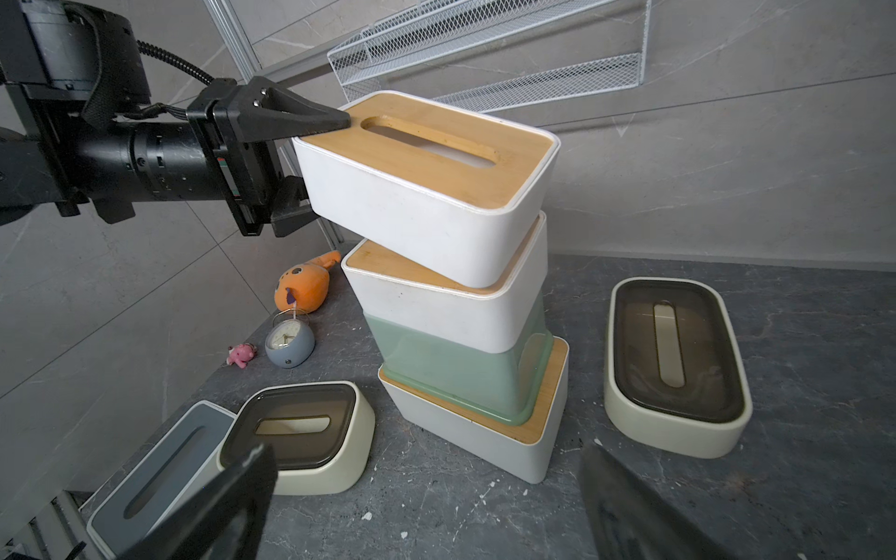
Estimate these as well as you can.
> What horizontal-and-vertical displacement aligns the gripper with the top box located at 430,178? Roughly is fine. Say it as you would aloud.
Left: two millimetres, up: fifty-three millimetres
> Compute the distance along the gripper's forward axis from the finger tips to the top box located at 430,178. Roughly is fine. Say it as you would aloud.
One hundred forty-one millimetres
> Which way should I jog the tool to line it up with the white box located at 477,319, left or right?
Right
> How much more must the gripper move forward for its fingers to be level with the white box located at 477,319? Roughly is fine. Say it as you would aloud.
One hundred forty-five millimetres
